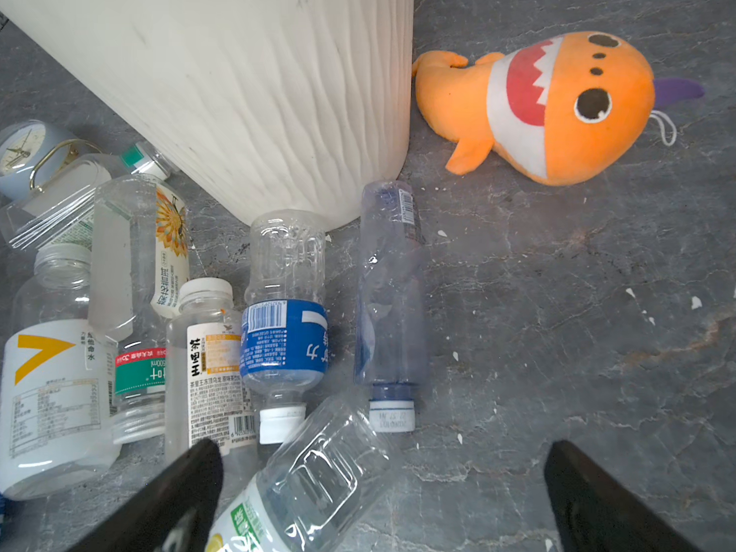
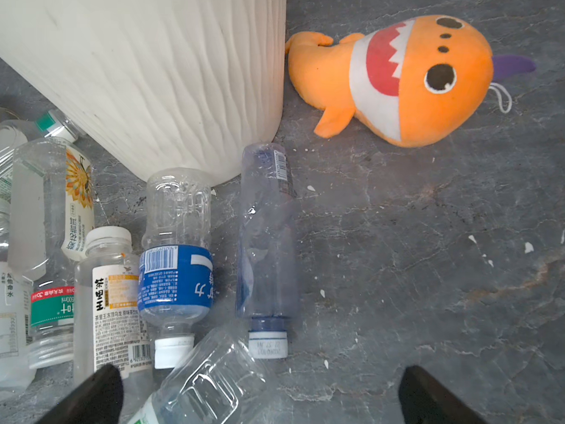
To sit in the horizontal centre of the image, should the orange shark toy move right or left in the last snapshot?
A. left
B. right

A.

